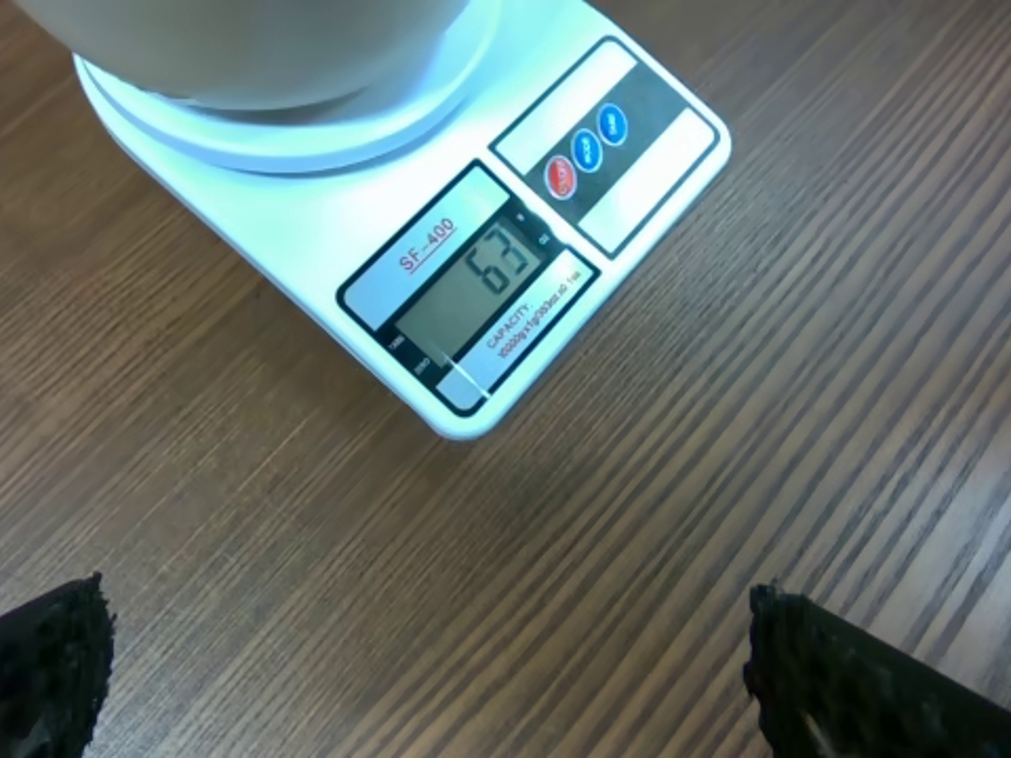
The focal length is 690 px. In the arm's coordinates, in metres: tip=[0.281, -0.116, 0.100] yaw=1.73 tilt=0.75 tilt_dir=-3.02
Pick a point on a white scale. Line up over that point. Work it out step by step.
White scale: pixel (493, 285)
Spot straight below the gripper: (426, 603)
Gap right in the image ≈ 0.019 m
Gap up in the image ≈ 0.096 m
Image right, in the arm's axes = (cos(yaw), sin(yaw)) = (cos(1.73), sin(1.73)) = (-0.159, 0.987)
Image up, in the arm's axes = (-sin(yaw), cos(yaw)) = (-0.987, -0.159)
Move = gap right × image right + gap up × image up = 0.019 × (-0.159, 0.987) + 0.096 × (-0.987, -0.159) = (-0.098, 0.003) m
Goal = tip + move = (0.281, -0.116) + (-0.098, 0.003) = (0.183, -0.113) m
Distance to move = √((-0.098)² + 0.003²) = 0.098 m
Already lined up (within 0.02 m)? 0.098 ≥ 0.02, so no
